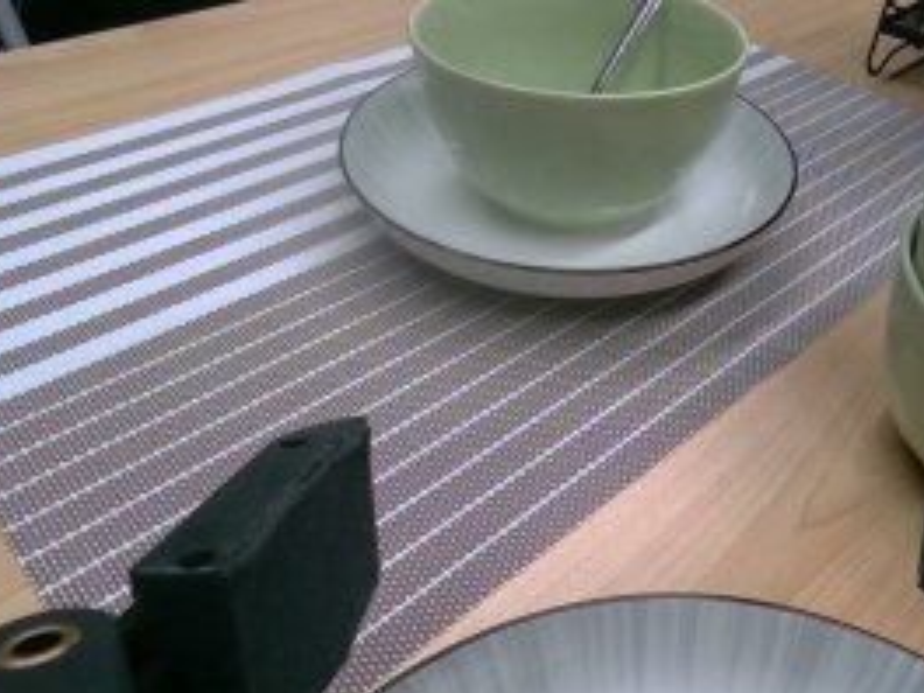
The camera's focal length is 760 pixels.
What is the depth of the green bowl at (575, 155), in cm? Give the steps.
Actual size ≈ 12.2 cm
Edge pixels: (435, 113), (722, 113)
Size in the image = 722 − 435 = 287 px
Depth = focal length × actual size ÷ size in the image = 760 × 12.2 ÷ 287 = 32.3 cm
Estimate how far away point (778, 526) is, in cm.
27.4
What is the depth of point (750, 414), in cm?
30.6
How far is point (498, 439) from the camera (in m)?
0.279
